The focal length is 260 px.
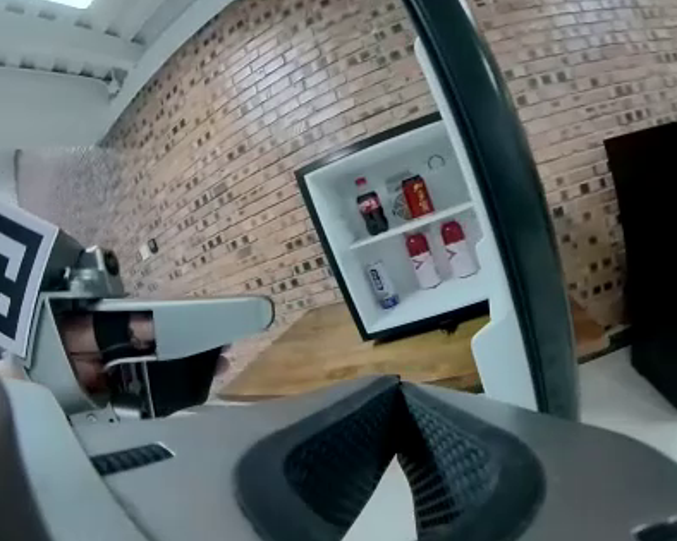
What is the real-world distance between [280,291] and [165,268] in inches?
39.95

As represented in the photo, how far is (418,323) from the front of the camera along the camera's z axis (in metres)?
0.627

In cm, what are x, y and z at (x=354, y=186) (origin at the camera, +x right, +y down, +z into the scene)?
(4.1, -23.6, 71.1)

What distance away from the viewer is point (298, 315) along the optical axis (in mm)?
1458

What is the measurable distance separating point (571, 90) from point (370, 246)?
3.493 feet

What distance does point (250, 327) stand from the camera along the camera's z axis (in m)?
0.151

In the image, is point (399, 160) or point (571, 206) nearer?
point (399, 160)

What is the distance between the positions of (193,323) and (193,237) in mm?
1696

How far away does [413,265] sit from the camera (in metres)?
0.740

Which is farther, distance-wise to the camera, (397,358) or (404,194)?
(404,194)

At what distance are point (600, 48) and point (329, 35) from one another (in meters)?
1.236

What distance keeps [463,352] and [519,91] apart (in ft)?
3.380

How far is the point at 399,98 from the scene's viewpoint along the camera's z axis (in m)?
0.925

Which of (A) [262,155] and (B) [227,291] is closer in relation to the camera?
(A) [262,155]

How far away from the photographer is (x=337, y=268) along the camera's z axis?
0.647 metres

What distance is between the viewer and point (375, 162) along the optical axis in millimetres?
671

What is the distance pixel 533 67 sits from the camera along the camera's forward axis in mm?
670

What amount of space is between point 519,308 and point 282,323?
1.473 meters

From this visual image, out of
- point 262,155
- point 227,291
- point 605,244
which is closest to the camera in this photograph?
point 605,244

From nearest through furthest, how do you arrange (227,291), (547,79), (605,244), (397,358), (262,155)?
(397,358) < (547,79) < (605,244) < (262,155) < (227,291)

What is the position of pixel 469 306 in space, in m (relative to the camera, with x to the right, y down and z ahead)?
(0.310, 0.093, 0.570)

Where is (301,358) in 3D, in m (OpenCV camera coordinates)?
(-0.119, 0.272, 0.816)

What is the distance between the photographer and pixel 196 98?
51.07 inches
